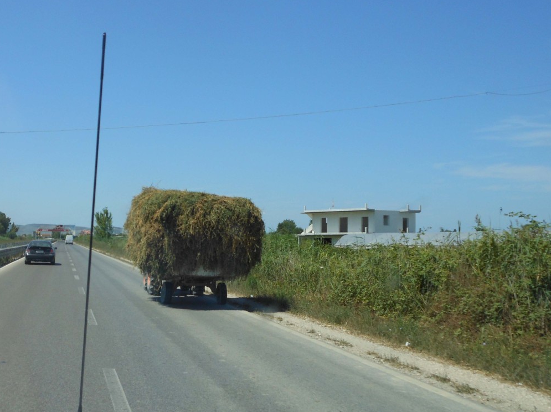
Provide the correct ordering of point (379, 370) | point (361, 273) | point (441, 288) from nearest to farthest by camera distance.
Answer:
point (379, 370) < point (441, 288) < point (361, 273)

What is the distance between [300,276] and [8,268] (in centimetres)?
1930

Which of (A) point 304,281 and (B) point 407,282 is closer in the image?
(B) point 407,282

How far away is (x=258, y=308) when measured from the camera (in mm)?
15707

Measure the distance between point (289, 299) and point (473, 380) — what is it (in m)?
8.30

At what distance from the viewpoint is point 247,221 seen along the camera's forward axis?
15364 millimetres

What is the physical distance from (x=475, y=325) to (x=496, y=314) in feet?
1.61

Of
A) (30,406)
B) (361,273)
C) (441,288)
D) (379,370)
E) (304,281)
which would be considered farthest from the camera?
(304,281)

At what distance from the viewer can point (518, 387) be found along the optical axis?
7345mm

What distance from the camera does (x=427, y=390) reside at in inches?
282

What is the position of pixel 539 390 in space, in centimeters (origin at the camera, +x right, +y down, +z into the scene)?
(352, 245, 717)

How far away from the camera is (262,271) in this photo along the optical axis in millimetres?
19878

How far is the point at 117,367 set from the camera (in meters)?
7.78

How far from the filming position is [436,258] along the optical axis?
1203 cm

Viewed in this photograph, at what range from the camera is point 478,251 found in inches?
432

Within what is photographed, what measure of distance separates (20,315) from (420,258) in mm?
9381

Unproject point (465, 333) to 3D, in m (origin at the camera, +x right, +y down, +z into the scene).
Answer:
(3.54, 2.36, 9.99)

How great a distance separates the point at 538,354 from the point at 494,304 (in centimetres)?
150

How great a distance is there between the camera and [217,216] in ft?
48.7

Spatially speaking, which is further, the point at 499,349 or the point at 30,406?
the point at 499,349

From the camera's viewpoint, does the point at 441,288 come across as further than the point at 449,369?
Yes

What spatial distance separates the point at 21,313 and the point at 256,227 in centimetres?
651

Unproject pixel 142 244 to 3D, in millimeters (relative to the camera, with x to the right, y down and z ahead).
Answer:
(-3677, 1065, 14817)
